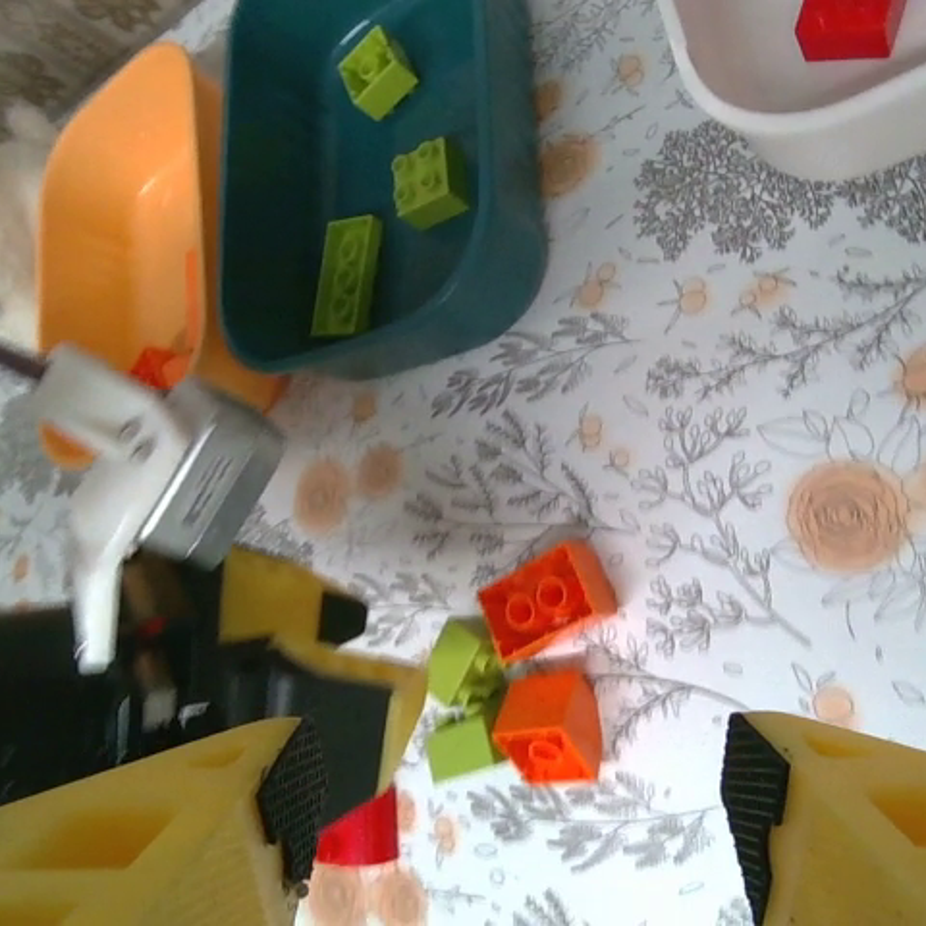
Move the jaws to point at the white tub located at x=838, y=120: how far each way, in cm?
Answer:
The offset is 10 centimetres right and 7 centimetres up.
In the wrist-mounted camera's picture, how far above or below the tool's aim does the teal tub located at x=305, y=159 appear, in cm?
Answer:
Estimate: 5 centimetres up.
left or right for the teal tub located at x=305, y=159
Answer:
Left.
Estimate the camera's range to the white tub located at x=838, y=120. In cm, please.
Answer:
22 centimetres from the camera.
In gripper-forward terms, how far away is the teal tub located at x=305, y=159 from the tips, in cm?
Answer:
39 centimetres from the fingertips.
